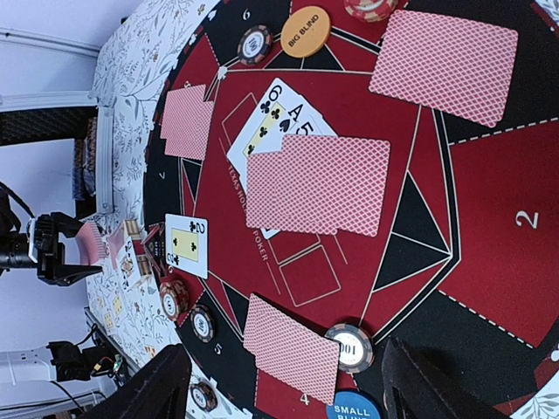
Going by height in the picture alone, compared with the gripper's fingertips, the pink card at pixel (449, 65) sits higher.
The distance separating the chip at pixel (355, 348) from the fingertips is 118 mm.
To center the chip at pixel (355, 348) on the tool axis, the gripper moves 51 mm to the right and 83 mm down.
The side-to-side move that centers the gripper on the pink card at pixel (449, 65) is 104 mm to the right.
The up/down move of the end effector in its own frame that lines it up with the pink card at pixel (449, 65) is 103 mm up.
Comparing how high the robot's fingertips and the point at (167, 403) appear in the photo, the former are higher.
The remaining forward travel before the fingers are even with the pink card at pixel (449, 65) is 111 mm.
